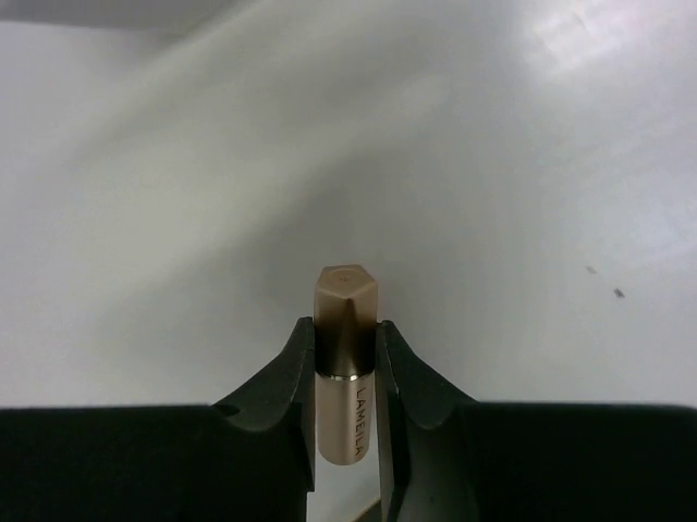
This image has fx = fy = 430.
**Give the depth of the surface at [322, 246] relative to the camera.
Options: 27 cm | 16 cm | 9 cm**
16 cm

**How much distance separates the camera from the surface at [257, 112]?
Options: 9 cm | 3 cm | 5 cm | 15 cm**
15 cm

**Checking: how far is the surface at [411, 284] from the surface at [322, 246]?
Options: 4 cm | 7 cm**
4 cm

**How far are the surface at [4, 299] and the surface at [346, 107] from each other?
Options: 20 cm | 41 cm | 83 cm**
20 cm

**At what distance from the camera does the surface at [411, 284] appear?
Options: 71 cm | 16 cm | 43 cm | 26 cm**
16 cm

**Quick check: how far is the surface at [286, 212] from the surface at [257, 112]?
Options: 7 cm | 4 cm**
4 cm

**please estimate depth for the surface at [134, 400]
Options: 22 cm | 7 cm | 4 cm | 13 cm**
22 cm

